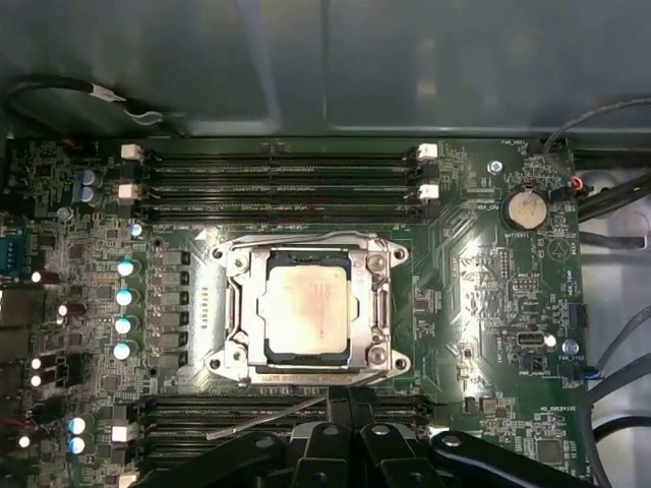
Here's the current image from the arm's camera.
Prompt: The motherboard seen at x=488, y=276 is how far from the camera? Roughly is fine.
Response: It's 0.21 meters away.

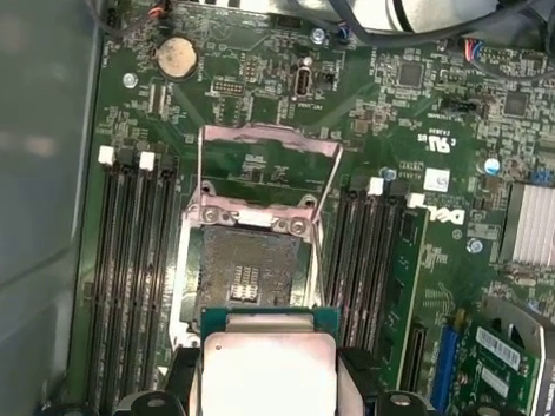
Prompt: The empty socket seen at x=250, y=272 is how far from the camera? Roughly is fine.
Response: It's 0.25 meters away.

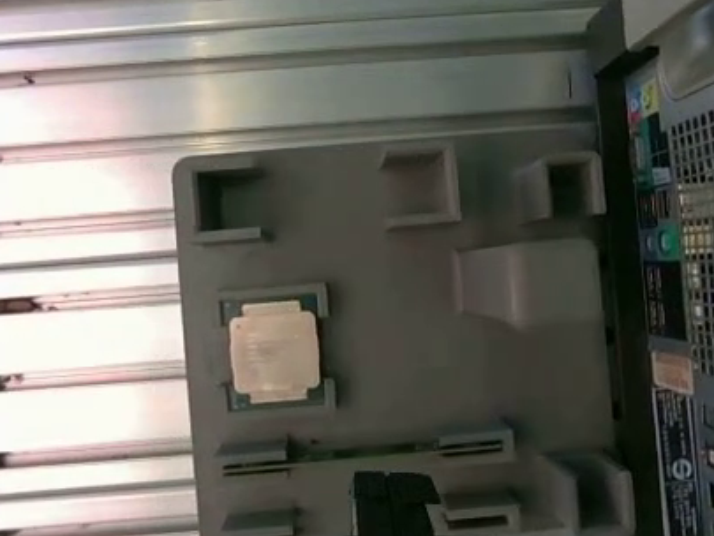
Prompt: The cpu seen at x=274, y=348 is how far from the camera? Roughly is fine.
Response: It's 0.35 meters away.

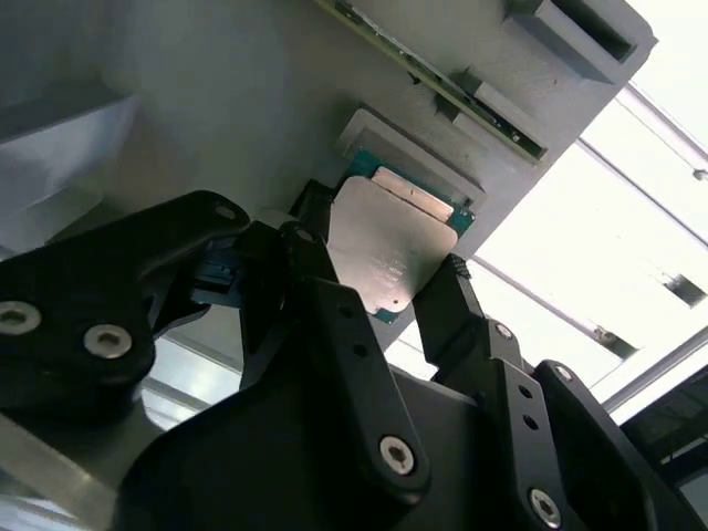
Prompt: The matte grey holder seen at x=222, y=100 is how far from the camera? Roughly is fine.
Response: It's 0.16 meters away.

